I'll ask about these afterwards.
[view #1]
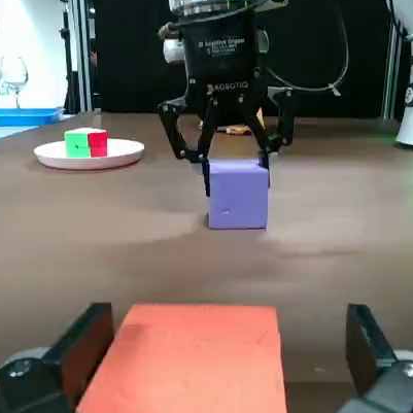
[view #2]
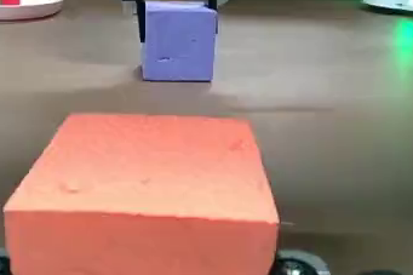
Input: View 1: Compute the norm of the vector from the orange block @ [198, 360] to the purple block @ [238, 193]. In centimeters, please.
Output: ~27.2 cm
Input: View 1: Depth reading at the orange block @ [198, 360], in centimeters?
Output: ~13.5 cm
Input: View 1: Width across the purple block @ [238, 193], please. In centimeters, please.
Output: ~5.8 cm
